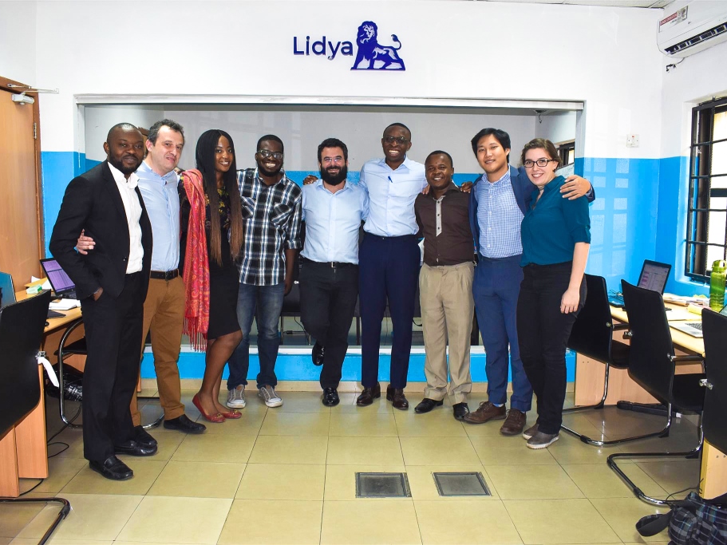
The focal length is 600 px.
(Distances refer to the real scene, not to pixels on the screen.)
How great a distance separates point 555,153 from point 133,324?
2.36 meters

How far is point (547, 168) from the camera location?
10.4ft

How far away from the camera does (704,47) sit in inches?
157

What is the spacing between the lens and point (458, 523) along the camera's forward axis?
2.56 m

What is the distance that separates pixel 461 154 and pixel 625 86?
3.36m

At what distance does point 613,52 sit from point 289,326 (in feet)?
12.8

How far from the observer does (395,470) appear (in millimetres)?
3090

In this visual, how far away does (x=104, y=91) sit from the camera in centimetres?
423

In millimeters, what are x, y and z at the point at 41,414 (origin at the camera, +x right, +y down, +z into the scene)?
(-1590, 702, 2927)

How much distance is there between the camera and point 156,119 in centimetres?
724

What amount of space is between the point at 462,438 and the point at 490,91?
246 cm

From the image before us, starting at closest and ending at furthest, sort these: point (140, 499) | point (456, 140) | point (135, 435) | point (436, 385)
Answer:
point (140, 499) → point (135, 435) → point (436, 385) → point (456, 140)

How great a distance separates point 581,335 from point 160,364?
2.58 meters

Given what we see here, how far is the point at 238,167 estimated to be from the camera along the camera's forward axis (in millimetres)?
7465

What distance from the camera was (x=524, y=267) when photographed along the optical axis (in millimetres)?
3312

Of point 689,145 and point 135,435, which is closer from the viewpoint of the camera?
point 135,435

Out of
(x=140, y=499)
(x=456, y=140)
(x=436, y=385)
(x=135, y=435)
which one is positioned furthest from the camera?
(x=456, y=140)

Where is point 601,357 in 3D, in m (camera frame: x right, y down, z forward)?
(1.43, 0.51, 3.60)

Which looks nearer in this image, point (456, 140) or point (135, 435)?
point (135, 435)

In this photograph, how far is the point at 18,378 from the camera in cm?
240

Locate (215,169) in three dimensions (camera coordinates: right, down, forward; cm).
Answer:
(-84, -58, 338)

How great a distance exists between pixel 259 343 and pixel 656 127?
3338 millimetres

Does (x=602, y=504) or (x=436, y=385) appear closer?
(x=602, y=504)
